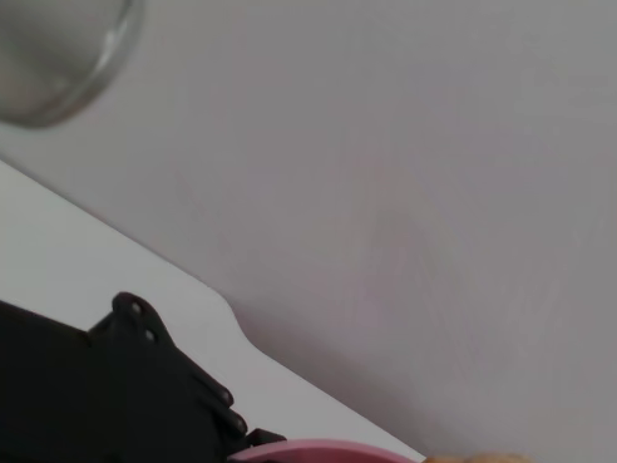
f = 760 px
[request] I need to know: is the point at column 93, row 202 nearer the camera than the point at column 574, row 350 is? (Y/N)
[reply] N.
[request] For this image, determine the depth of the point at column 600, row 84. (in centimetres) No need to be exact. Number only.
[reply] 32
[request] Say which is more distant from the camera: the point at column 236, row 242 or the point at column 329, row 144.
[reply] point at column 236, row 242
[request] Looking at this photo, what's the depth of the point at column 365, row 330 in centimetres? No need to be exact. Number only.
[reply] 45
[request] How far from the camera would you say the point at column 350, row 294 is in centimetres? No need to be exact. Number only.
[reply] 44
[request] Find the distance between the point at column 93, row 202 and the point at column 600, row 84. (in centimetres) No need to be exact. Number only.
[reply] 36
